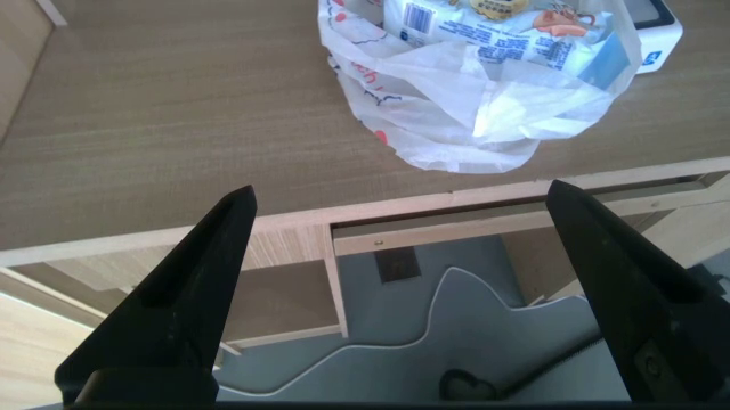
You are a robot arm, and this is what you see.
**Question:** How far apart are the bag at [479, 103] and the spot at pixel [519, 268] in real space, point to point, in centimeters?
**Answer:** approx. 80.9 cm

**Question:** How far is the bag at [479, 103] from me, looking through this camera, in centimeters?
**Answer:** approx. 31.5 cm

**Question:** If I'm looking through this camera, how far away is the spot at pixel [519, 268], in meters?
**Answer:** approx. 1.019 m

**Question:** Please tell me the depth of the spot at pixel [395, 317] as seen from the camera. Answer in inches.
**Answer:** approx. 38.9 in

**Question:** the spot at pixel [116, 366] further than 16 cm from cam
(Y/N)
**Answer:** N

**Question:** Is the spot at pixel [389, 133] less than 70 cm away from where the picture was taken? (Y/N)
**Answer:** Y

